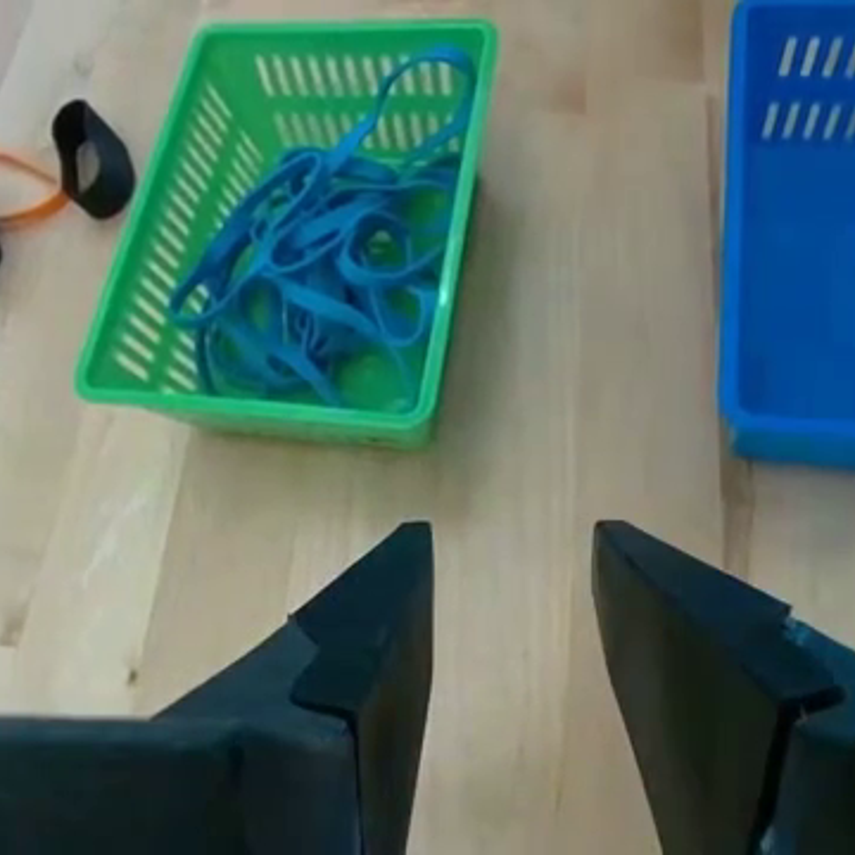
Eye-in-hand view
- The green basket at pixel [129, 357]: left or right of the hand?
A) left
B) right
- A) left
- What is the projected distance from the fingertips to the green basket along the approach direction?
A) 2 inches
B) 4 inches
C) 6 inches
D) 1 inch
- C) 6 inches
